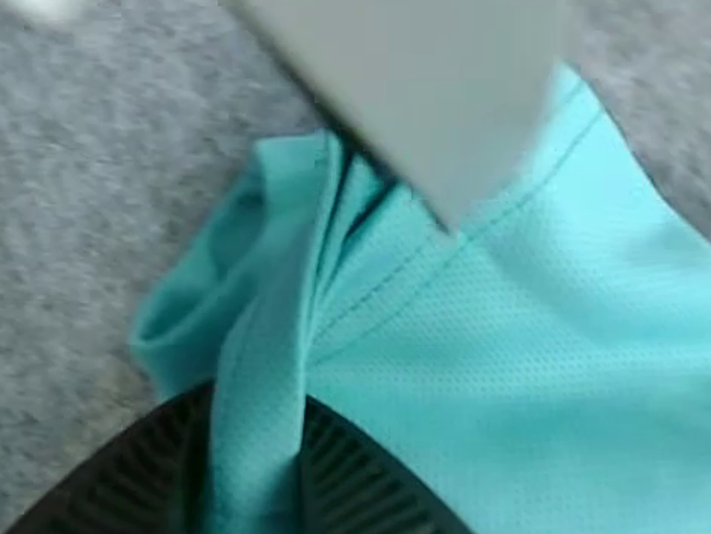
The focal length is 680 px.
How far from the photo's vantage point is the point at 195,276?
0.494 feet

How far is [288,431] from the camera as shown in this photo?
113 mm

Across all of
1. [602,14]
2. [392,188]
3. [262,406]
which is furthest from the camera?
[602,14]

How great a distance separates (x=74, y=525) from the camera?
0.087m

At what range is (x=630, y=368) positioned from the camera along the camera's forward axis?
14.3 centimetres

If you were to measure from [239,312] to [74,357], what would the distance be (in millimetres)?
46

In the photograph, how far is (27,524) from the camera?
86mm

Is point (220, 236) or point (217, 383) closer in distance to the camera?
point (217, 383)

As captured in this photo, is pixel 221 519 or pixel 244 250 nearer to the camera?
pixel 221 519

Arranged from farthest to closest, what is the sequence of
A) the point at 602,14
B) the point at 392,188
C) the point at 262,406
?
the point at 602,14 → the point at 392,188 → the point at 262,406

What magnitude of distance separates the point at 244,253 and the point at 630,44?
108mm

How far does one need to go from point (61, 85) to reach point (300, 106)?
0.059 m

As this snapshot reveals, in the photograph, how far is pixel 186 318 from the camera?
145 millimetres

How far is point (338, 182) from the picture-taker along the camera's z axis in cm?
13.9

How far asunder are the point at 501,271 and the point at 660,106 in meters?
0.063

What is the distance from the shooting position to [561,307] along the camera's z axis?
0.144m

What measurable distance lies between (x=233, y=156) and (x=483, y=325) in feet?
0.236

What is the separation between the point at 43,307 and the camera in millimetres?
159

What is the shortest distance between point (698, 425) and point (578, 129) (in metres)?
0.067

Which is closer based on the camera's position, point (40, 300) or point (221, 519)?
point (221, 519)

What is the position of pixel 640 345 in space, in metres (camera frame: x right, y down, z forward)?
(0.059, 0.016, 0.143)

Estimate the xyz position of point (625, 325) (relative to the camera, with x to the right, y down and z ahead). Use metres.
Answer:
(0.055, 0.012, 0.143)

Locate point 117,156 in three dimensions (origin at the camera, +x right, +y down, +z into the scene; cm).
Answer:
(-5.8, -2.7, 16.5)
